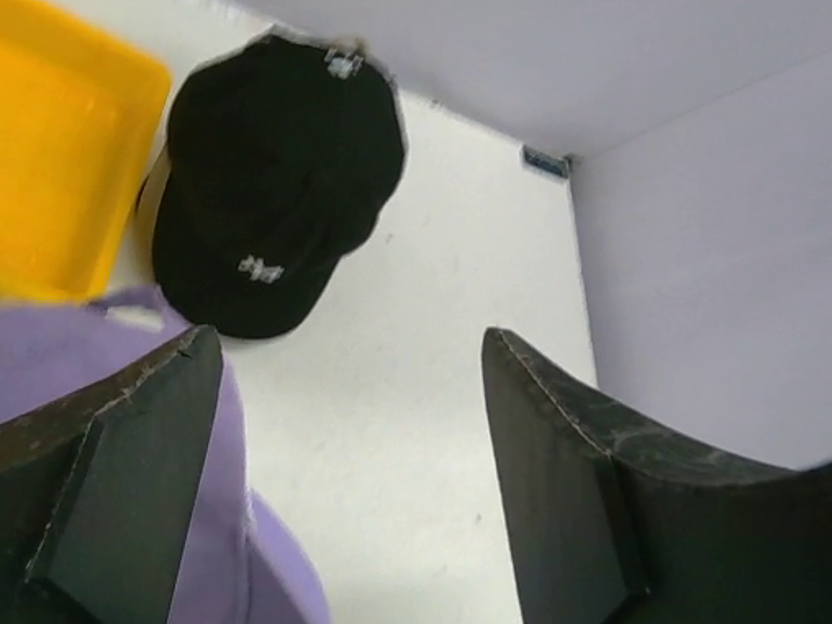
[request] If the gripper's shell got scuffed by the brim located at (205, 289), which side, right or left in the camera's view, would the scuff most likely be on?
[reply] left
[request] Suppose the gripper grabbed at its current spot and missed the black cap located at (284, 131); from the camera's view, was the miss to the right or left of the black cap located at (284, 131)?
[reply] right
